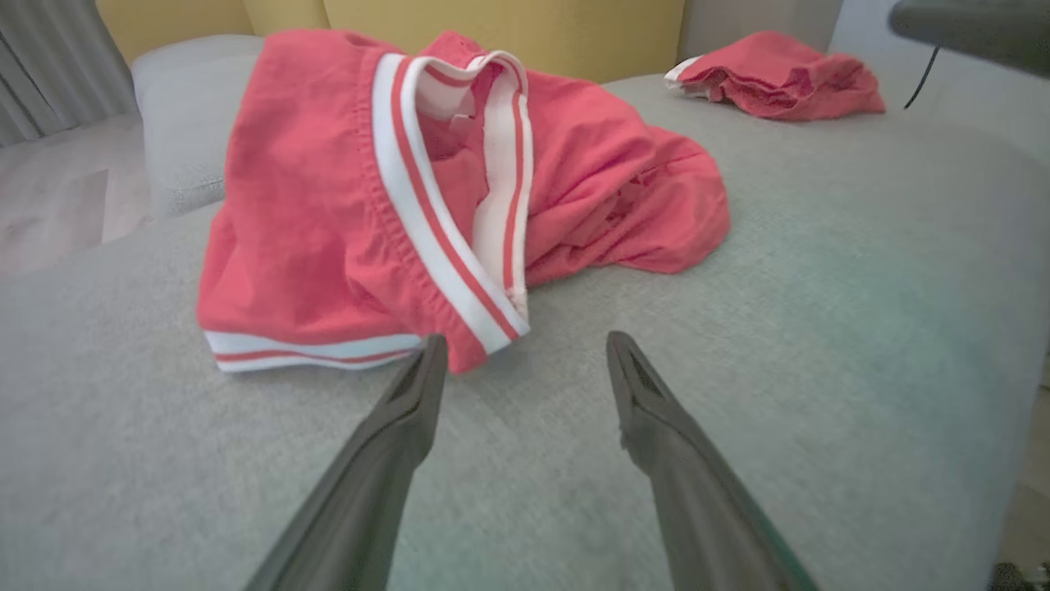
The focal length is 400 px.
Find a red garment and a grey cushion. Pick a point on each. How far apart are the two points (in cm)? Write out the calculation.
Red garment: pixel (431, 191), depth: about 12.6 cm
Grey cushion: pixel (843, 343), depth: about 17.0 cm
Offset in the image plane: about 17.5 cm
Depth offset = 17.0 - 12.6 = 4.4 cm
Distance = sqrt(offset in the image plane^2 + depth offset^2) = sqrt(17.5^2 + 4.4^2) = 18.0 cm
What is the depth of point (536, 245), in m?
0.17
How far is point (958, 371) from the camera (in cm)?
16.2
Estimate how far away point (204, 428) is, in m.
0.14
